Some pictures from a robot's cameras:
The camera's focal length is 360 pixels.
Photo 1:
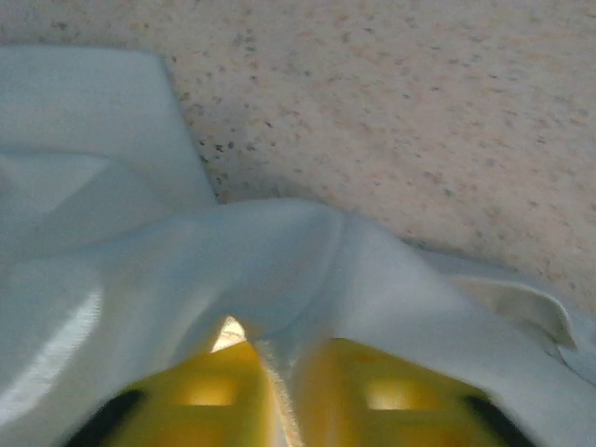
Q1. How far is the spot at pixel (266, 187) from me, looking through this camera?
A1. Approximately 15 centimetres.

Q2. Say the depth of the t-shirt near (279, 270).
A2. Approximately 14 centimetres.

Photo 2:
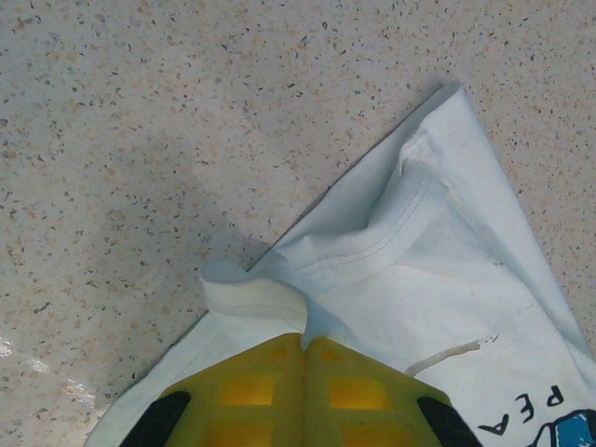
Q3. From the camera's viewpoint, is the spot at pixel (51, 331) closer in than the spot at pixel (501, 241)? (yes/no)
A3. Yes.

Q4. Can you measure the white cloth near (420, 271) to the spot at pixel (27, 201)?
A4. Approximately 22 centimetres.

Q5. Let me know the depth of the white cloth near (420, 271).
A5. Approximately 23 centimetres.

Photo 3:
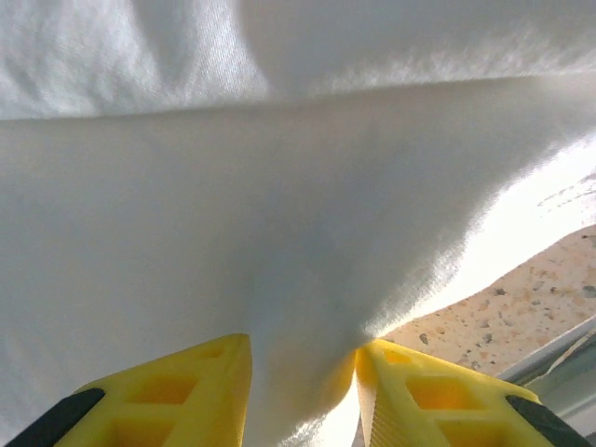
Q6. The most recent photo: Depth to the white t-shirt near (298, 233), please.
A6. Approximately 10 centimetres.

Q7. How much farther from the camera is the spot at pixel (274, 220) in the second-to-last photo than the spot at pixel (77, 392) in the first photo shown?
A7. 8 centimetres.

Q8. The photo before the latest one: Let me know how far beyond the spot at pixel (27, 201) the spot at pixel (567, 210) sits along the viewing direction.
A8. Approximately 13 centimetres.

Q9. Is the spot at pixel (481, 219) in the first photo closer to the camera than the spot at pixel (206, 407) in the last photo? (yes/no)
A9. No.

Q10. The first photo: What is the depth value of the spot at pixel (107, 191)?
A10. Approximately 13 centimetres.

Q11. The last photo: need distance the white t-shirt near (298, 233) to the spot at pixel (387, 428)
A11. Approximately 5 centimetres.

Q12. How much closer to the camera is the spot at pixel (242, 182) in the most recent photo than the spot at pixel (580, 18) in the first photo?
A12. 7 centimetres.

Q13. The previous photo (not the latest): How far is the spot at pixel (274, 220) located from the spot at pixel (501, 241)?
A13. Approximately 17 centimetres.

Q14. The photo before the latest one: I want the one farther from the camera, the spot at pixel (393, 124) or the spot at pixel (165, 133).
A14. The spot at pixel (393, 124).

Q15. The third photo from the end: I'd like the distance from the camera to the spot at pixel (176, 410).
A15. Approximately 6 centimetres.

